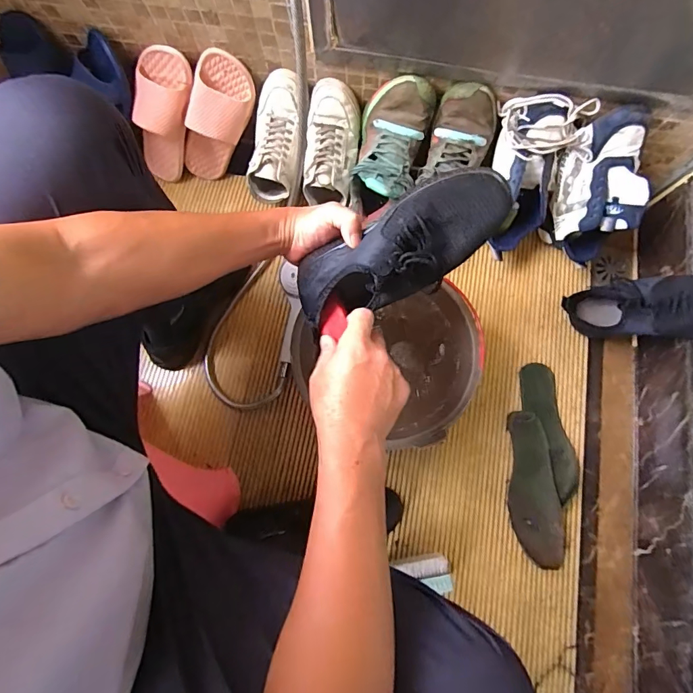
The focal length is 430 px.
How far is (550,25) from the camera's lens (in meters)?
0.52

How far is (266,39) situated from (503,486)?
83.2cm

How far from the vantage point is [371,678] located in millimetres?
312

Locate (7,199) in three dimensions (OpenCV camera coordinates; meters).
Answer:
(-0.306, -0.136, 0.377)

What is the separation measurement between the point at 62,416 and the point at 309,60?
604 millimetres

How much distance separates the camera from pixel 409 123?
0.66m

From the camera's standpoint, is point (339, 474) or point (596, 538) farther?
point (596, 538)

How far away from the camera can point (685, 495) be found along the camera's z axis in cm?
66.6

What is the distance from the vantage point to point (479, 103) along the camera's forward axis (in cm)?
62.0

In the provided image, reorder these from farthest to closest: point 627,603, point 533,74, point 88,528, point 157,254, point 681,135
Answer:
point 627,603, point 681,135, point 533,74, point 157,254, point 88,528

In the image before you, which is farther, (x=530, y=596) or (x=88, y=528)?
(x=530, y=596)

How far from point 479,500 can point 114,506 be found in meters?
0.59

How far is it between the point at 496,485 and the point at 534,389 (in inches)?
7.11

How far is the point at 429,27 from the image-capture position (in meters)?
0.55

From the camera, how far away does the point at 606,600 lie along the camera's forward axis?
0.76 m

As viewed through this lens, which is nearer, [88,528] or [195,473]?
[88,528]

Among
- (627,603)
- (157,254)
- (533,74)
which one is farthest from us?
(627,603)

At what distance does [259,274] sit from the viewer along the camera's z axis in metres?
0.84

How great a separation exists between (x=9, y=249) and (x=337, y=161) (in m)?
0.54

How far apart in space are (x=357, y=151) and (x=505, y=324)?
16.91 inches

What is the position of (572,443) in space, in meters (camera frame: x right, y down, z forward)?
(0.396, 0.161, 0.780)

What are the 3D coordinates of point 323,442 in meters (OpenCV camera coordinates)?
(-0.019, 0.078, 0.384)

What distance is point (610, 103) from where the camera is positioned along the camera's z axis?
617 mm
